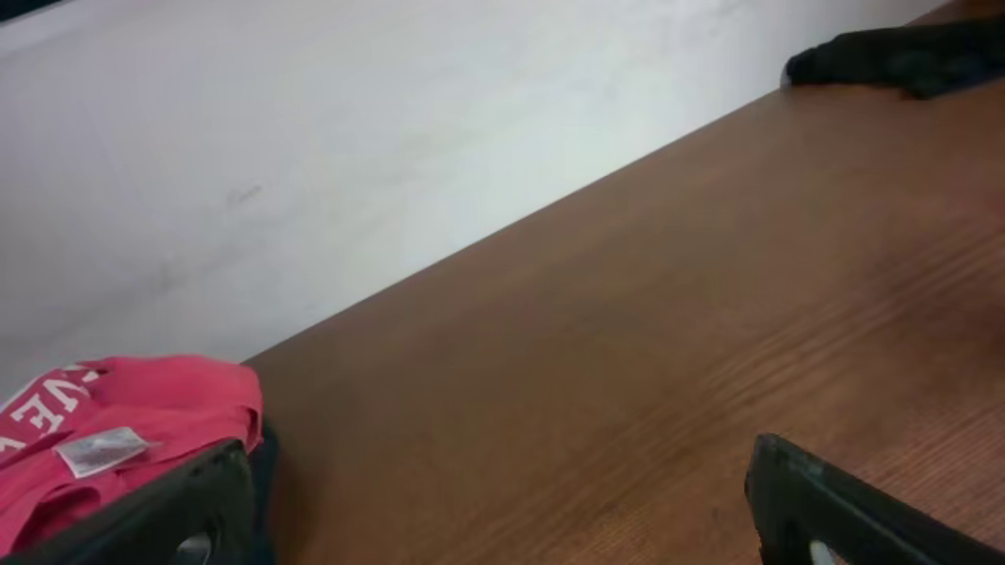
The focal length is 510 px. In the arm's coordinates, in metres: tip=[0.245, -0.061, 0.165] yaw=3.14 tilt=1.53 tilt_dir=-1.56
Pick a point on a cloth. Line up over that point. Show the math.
Cloth: at (186, 397)
Where the gripper would land: below the picture
Offset right in the picture ≈ -0.262 m
Offset up in the picture ≈ 0.202 m
Picture right, in the arm's axes = (cos(yaw), sin(yaw)) = (cos(3.14), sin(3.14)) = (-1.000, 0.002)
Picture up, in the arm's axes = (-sin(yaw), cos(yaw)) = (-0.002, -1.000)
Move = offset right * picture right + offset up * picture up = -0.262 * (-1.000, 0.002) + 0.202 * (-0.002, -1.000) = (0.262, -0.203) m
New position = tip + move = (0.245, -0.061) + (0.262, -0.203) = (0.507, -0.264) m
Distance to move = sqrt(0.262^2 + (-0.203)^2) = 0.331 m
Lined up to begin with (within 0.02 m)? 0.331 >= 0.02, so no
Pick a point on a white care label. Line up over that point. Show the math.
White care label: at (91, 454)
Where the gripper would land: below the picture
Offset right in the picture ≈ -0.246 m
Offset up in the picture ≈ 0.121 m
Picture right, in the arm's axes = (cos(yaw), sin(yaw)) = (cos(3.14), sin(3.14)) = (-1.000, 0.002)
Picture up, in the arm's axes = (-sin(yaw), cos(yaw)) = (-0.002, -1.000)
Move = offset right * picture right + offset up * picture up = -0.246 * (-1.000, 0.002) + 0.121 * (-0.002, -1.000) = (0.246, -0.121) m
New position = tip + move = (0.245, -0.061) + (0.246, -0.121) = (0.491, -0.182) m
Distance to move = sqrt(0.246^2 + (-0.121)^2) = 0.274 m
Lined up to begin with (within 0.02 m)? 0.274 >= 0.02, so no
